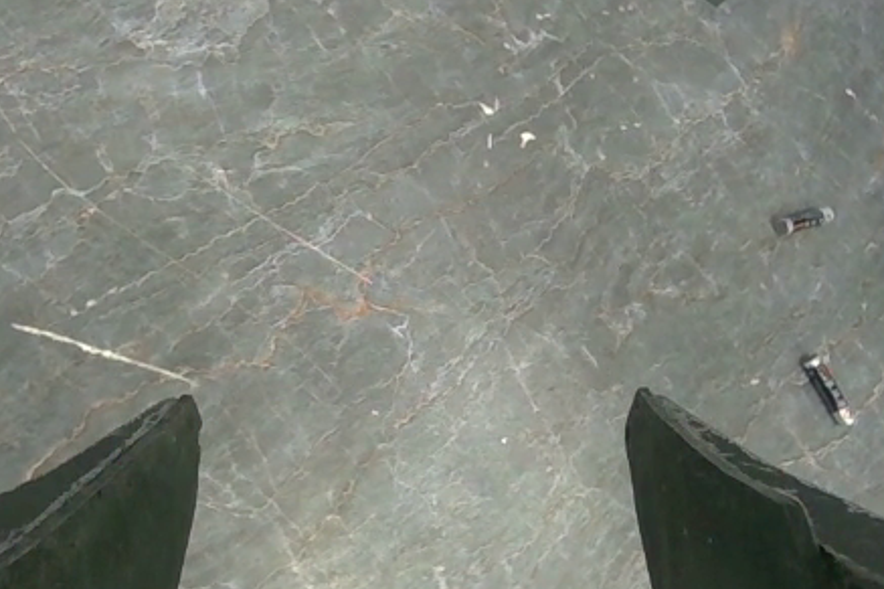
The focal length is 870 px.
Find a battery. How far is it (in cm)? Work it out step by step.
Pixel: (814, 363)
Edges: (811, 356), (846, 425)
Size in the image = √((846 - 811)² + (425 - 356)²) = 77 px
Physical size ≈ 4.3 cm
Depth = focal length × physical size / size in the image = 870 × 4.3 / 77 = 48.6 cm
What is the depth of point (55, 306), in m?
0.326
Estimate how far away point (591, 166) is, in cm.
45.8
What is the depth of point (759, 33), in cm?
54.8
